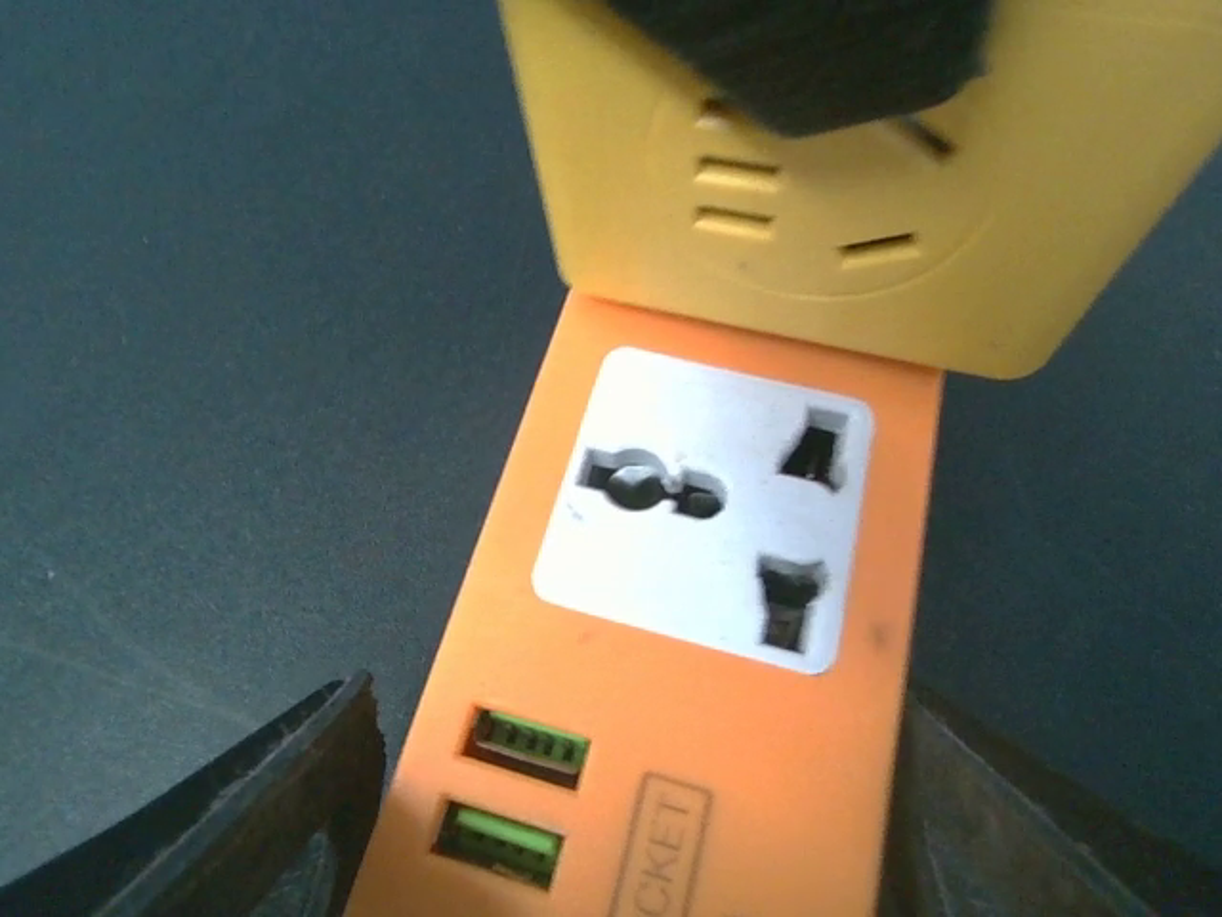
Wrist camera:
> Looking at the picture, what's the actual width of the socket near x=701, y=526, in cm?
Something like 3.3 cm.
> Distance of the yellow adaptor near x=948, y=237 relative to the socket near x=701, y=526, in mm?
About 38 mm apart.
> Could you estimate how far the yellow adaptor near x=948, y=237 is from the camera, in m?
0.066 m from the camera.
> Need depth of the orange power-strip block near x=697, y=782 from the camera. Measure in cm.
Around 7.5 cm.
